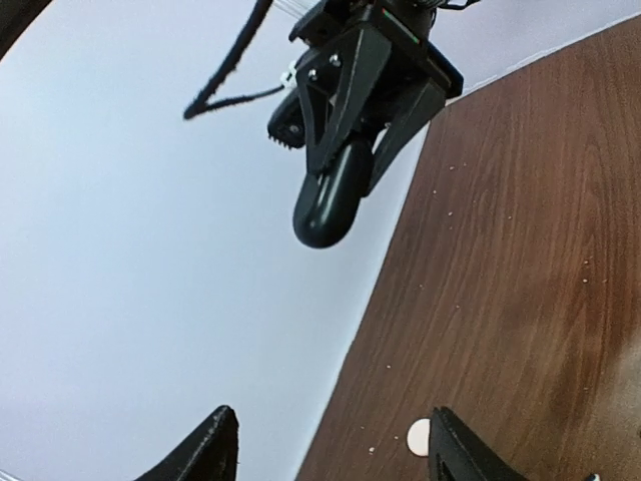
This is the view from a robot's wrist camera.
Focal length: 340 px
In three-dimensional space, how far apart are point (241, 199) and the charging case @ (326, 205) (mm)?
486 millimeters.
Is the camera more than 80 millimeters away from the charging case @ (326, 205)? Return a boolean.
True
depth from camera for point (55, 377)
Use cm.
44.2 centimeters.
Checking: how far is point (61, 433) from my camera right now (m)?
0.430 meters.
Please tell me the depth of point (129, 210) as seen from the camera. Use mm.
525 millimeters.
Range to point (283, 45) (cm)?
66.1 centimeters.
